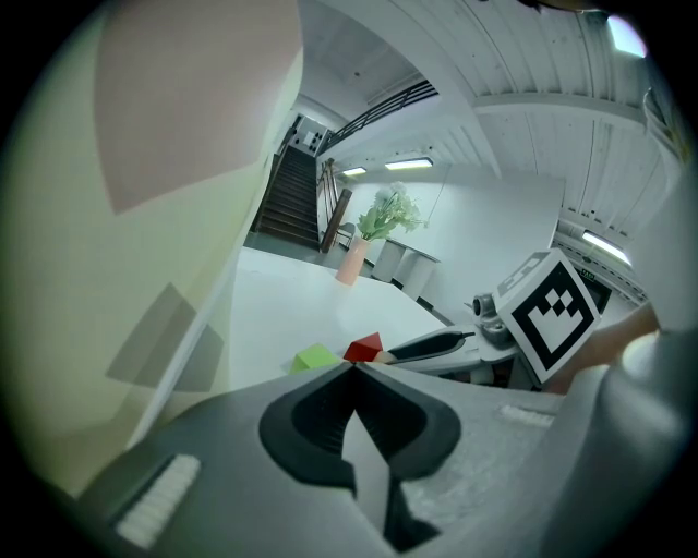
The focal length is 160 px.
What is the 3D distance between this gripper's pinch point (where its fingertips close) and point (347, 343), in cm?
11.3

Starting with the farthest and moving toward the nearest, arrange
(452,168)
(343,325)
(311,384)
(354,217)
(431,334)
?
(354,217) → (452,168) → (343,325) → (431,334) → (311,384)

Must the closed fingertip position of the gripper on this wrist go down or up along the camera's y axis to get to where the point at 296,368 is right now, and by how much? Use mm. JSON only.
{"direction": "down", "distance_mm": 22}

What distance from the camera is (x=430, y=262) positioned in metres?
2.249

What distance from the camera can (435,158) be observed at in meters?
2.429

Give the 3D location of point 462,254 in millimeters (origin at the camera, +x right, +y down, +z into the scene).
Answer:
(1672, -415, 2175)

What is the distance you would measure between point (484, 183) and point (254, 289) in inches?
125.74

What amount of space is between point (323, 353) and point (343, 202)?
303.9 cm

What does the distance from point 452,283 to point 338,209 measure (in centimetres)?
227.3

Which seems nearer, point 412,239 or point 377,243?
point 412,239

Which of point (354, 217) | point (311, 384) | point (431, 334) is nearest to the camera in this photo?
point (311, 384)

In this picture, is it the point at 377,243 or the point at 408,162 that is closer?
the point at 408,162

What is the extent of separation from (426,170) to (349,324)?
369.8 centimetres

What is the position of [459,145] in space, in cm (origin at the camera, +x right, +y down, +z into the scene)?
(164.4, -208.0, 179.4)

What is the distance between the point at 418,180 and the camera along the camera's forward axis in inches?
113.63

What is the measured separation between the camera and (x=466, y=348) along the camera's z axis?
0.119m

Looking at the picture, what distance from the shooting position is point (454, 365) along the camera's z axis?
0.105m

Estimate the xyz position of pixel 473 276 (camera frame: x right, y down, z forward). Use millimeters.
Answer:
(1737, -83, 2020)

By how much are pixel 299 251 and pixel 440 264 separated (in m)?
2.259

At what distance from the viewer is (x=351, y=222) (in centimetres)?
430.9

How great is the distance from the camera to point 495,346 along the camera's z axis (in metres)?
0.097

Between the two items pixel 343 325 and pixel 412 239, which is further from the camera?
pixel 412 239

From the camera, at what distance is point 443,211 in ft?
8.078

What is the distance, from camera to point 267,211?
2.658 meters

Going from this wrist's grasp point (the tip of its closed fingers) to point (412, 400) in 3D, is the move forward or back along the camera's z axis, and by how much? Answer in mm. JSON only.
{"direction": "back", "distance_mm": 54}

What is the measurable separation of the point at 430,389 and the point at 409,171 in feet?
13.343

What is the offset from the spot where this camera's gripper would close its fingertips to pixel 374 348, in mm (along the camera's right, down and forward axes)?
(19, 23, 71)
